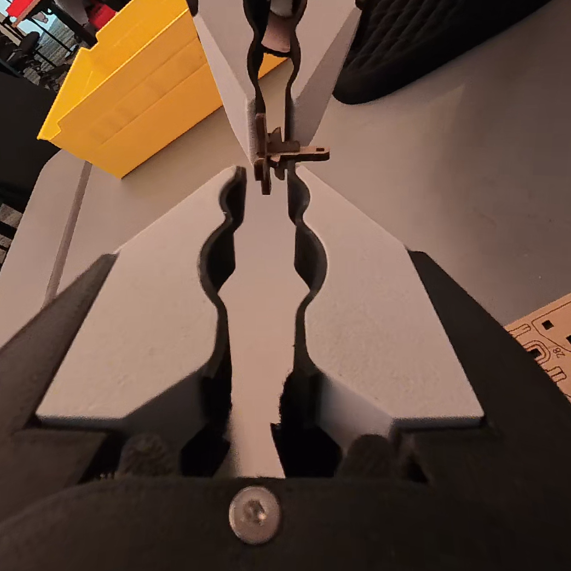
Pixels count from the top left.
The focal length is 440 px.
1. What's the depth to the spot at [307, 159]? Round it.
About 15 centimetres
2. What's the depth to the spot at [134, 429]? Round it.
About 7 centimetres
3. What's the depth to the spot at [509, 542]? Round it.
About 5 centimetres
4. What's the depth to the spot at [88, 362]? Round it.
About 7 centimetres
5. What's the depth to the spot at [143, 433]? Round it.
About 7 centimetres
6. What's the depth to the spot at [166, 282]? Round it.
About 9 centimetres
